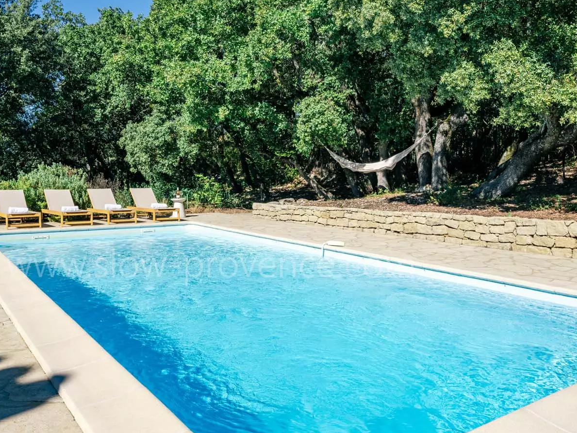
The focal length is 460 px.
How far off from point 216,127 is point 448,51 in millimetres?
8588

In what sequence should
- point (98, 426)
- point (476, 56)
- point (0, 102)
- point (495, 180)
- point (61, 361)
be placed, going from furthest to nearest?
point (0, 102) → point (495, 180) → point (476, 56) → point (61, 361) → point (98, 426)

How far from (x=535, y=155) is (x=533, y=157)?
7cm

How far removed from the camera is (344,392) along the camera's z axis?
394cm

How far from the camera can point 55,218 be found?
42.8ft

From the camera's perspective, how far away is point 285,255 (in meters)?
9.19

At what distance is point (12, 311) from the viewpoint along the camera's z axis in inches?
167

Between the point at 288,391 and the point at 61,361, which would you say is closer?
the point at 61,361

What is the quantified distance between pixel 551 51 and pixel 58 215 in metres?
12.2

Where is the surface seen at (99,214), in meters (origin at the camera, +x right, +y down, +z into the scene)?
(-5.77, -0.08, 13.38)

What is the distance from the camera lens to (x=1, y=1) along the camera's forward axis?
17419mm

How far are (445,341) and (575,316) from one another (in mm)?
1684

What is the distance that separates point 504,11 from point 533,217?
13.3 ft

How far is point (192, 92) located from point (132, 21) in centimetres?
697

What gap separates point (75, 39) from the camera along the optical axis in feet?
62.5

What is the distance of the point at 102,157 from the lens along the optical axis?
21.8 m

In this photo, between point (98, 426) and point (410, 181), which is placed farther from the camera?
point (410, 181)

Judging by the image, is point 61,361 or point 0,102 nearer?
point 61,361

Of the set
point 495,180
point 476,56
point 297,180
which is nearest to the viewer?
point 476,56

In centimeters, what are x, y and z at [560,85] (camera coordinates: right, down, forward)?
(483, -238, 853)

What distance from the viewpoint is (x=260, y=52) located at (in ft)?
41.8

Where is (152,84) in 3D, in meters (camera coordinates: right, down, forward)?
(-5.11, -4.92, 16.33)

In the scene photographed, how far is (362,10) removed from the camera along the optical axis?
10.2 meters
